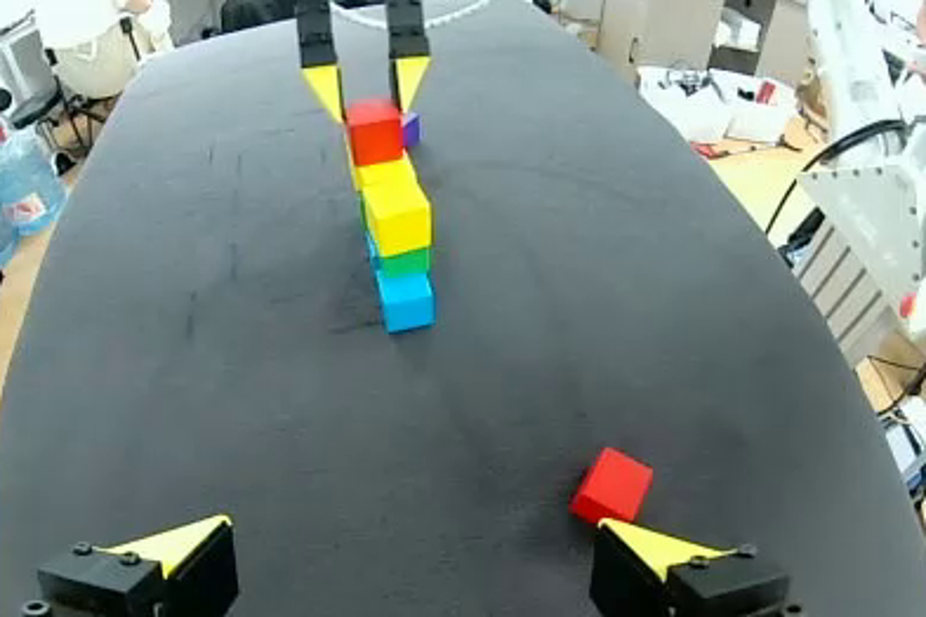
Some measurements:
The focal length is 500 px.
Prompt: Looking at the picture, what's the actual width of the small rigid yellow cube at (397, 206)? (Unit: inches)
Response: 1.4 in.

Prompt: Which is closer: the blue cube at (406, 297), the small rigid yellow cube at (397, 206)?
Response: The small rigid yellow cube.

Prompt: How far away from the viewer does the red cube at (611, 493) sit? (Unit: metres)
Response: 0.227 m.

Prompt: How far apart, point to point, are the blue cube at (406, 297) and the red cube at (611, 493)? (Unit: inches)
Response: 6.4 in.

